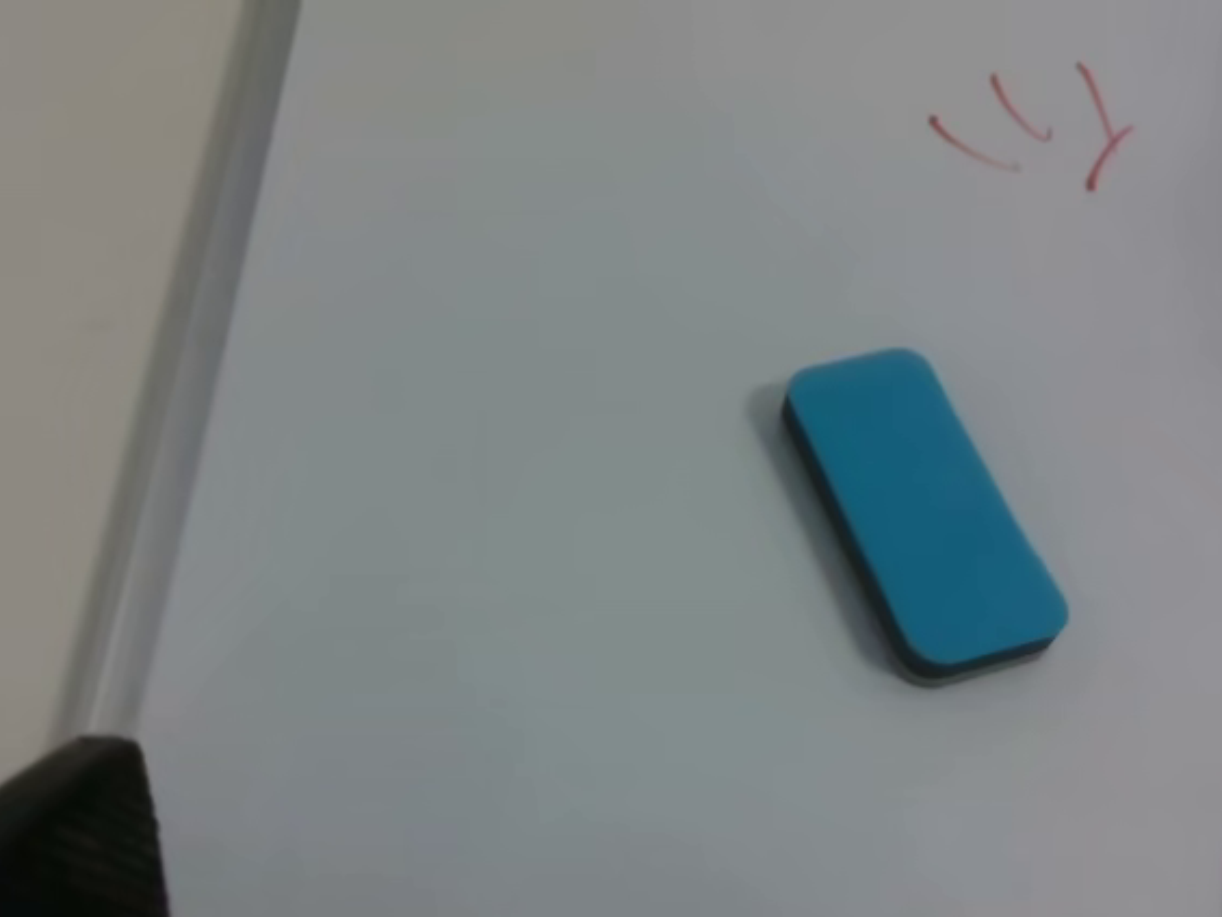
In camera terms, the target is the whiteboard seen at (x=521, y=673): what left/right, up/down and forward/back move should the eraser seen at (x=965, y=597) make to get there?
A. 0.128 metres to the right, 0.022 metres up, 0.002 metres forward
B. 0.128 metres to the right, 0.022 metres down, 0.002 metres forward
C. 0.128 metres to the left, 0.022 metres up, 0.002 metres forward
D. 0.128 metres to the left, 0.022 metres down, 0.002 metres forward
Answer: D. 0.128 metres to the left, 0.022 metres down, 0.002 metres forward
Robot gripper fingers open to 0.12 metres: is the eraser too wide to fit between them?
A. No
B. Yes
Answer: A. No
